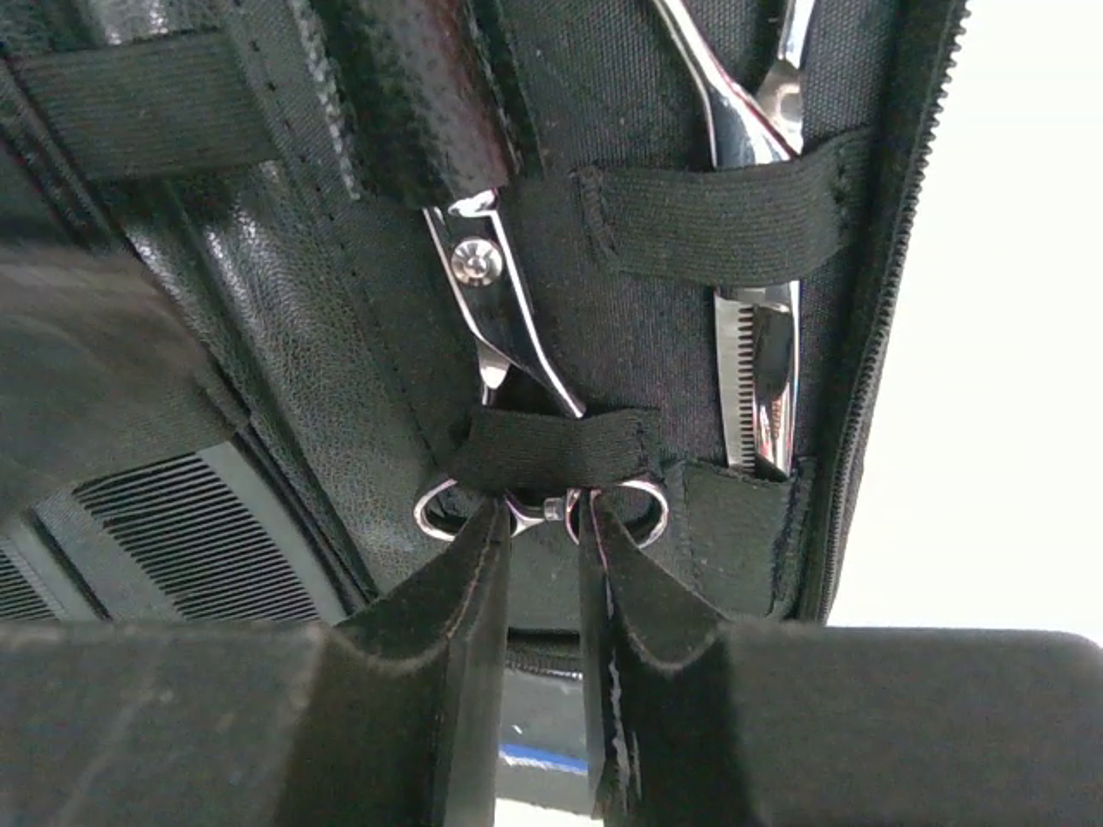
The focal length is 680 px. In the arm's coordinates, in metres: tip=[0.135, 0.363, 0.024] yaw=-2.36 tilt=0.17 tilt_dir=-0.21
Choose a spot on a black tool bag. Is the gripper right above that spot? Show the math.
Black tool bag: at (259, 147)
Spot straight below the gripper: (545, 508)
Offset right in the image ≈ -0.042 m
Offset up in the image ≈ 0.078 m
Image right, in the arm's axes = (cos(yaw), sin(yaw)) = (cos(-2.36), sin(-2.36)) = (-0.710, -0.704)
Image up, in the arm's axes = (-sin(yaw), cos(yaw)) = (0.704, -0.710)
Move = offset right × image right + offset up × image up = -0.042 × (-0.710, -0.704) + 0.078 × (0.704, -0.710) = (0.085, -0.026) m
Target = tip + move = (0.135, 0.363) + (0.085, -0.026) = (0.220, 0.337) m
Distance to move = √(0.085² + (-0.026)²) = 0.089 m
Lined up (within 0.02 m)? 0.089 ≥ 0.02, so no
